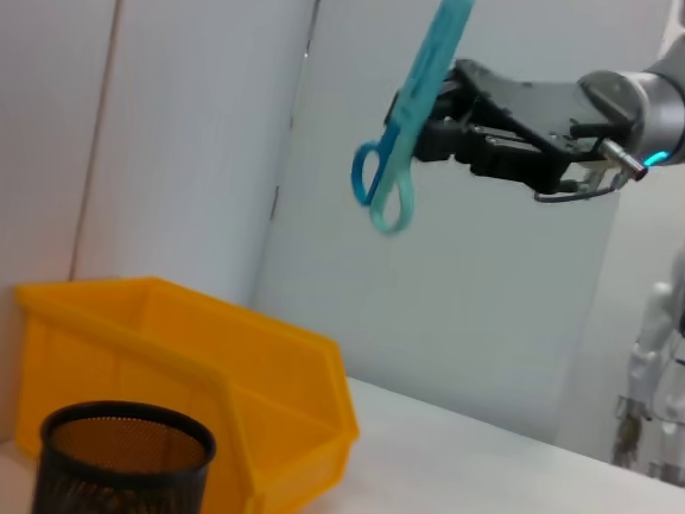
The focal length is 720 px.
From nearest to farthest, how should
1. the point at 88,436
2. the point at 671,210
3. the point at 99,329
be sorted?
the point at 88,436, the point at 99,329, the point at 671,210

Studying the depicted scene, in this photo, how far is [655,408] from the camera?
1.877m

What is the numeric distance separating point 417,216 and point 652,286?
1840 millimetres

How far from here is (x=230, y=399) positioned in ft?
1.354

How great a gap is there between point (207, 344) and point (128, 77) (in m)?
0.215

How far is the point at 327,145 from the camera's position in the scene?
89.0 centimetres

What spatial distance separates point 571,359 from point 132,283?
0.493 meters

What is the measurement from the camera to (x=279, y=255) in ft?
3.019

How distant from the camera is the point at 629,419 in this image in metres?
2.276

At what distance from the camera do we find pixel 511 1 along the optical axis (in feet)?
2.657

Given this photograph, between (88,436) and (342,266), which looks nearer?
(88,436)

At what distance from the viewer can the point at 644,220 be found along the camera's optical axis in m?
2.465

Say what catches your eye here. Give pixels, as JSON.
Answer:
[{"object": "scissors", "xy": [417, 107]}]

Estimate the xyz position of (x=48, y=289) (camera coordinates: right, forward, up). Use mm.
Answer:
(-206, 508, -22)

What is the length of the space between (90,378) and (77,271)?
0.379 feet

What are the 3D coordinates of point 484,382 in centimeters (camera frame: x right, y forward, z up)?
(16.5, 84.5, -14.6)

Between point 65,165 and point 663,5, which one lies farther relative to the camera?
point 663,5

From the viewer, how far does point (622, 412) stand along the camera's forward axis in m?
2.317
